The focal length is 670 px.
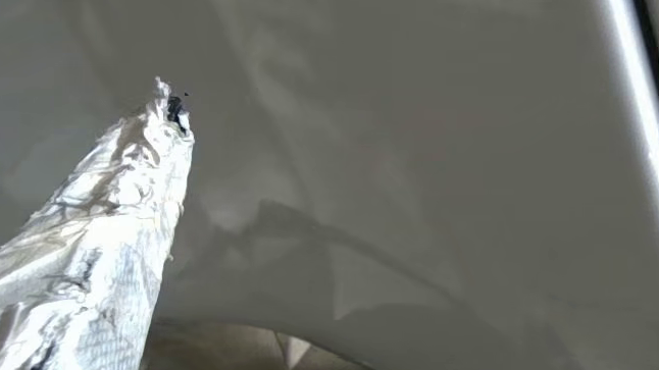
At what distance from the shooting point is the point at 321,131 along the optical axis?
0.238m

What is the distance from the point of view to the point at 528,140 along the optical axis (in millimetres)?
193

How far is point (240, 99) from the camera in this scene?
25.1 centimetres

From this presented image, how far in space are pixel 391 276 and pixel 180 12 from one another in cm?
13.0

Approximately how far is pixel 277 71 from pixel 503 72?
0.271ft

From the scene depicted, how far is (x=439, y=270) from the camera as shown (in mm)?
253

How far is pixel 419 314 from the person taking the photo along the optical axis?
0.276m

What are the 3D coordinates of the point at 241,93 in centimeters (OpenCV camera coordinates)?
(-3.2, -3.4, 24.9)

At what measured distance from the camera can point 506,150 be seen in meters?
0.199

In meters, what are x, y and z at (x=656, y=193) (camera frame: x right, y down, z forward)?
(0.093, 0.002, 0.182)

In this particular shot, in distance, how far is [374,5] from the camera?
0.193 metres

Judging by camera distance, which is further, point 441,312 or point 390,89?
point 441,312

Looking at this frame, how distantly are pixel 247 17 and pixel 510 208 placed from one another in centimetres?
10.8

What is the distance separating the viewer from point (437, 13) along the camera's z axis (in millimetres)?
184

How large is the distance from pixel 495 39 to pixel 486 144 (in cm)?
3.6

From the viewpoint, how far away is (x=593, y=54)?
0.166m

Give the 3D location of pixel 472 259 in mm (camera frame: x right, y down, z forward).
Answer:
(52, 27, 238)

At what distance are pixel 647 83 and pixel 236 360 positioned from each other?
0.523 m

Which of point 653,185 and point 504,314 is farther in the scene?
point 504,314

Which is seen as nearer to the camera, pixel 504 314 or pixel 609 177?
pixel 609 177

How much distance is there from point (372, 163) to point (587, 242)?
7.6cm
